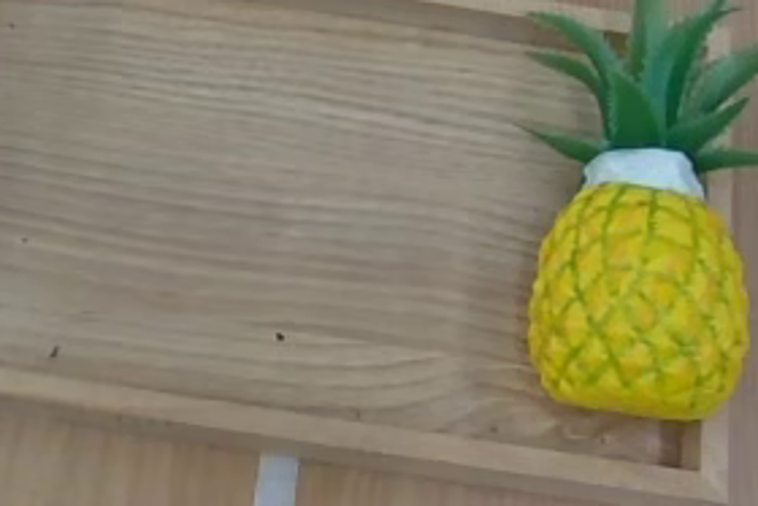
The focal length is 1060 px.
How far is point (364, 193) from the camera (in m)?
0.342
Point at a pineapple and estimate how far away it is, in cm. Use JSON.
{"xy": [640, 288], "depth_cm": 27.6}
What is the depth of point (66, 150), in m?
0.341
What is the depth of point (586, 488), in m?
0.306
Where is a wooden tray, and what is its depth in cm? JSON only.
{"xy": [231, 198], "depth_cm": 33.9}
